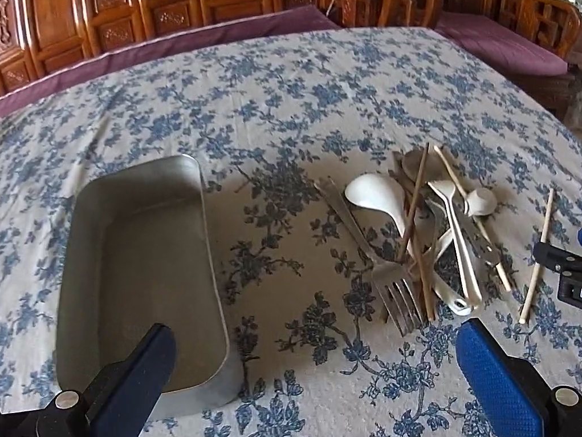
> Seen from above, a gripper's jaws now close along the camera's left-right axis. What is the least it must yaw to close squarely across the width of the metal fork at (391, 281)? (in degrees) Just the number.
17
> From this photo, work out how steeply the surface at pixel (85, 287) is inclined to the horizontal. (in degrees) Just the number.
87
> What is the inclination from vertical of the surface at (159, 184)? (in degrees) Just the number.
5
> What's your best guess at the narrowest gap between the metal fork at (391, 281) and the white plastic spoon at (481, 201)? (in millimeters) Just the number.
88
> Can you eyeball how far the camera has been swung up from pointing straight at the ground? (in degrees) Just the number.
42
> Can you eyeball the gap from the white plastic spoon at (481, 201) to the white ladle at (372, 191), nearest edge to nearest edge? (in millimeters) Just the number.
58
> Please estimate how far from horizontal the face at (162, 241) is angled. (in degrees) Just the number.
2
